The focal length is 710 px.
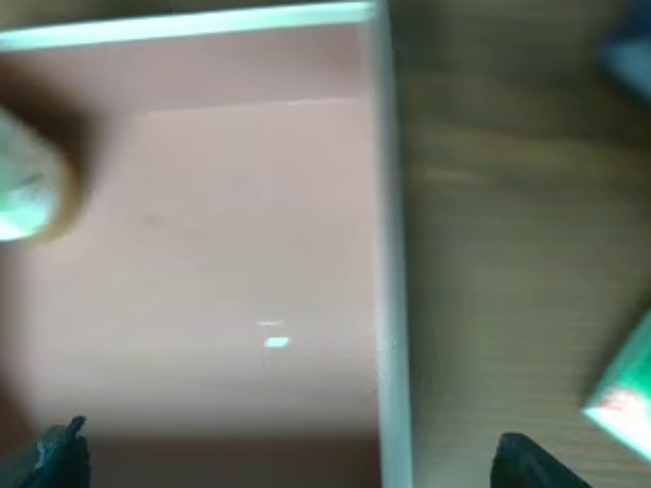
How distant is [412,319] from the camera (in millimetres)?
311

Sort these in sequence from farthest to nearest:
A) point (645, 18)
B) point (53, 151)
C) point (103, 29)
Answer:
1. point (53, 151)
2. point (645, 18)
3. point (103, 29)

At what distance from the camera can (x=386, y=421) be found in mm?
239

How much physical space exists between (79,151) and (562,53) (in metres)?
0.23

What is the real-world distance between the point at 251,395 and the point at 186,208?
0.295 ft

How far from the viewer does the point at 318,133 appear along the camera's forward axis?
1.061 ft

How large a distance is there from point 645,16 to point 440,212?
0.11 m

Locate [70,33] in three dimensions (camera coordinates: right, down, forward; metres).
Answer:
(-0.094, -0.077, 0.252)

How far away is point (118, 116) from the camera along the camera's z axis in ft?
1.09

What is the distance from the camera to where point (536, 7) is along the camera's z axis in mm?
326

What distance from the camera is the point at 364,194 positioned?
1.042 ft

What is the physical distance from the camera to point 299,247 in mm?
317

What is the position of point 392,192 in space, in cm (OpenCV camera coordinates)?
(2.9, -2.3, 31.8)

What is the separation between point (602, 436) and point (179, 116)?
232 millimetres

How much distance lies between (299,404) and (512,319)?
9.8cm

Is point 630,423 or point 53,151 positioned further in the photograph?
point 53,151

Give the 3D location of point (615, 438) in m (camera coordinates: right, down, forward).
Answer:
(0.118, 0.080, 0.298)

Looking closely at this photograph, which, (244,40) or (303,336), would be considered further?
(303,336)

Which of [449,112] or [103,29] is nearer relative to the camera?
[103,29]

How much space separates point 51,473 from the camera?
8.0 centimetres

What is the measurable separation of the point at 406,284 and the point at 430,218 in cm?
3.1

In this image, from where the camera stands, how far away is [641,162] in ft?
1.02

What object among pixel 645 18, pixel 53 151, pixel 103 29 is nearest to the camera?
pixel 103 29
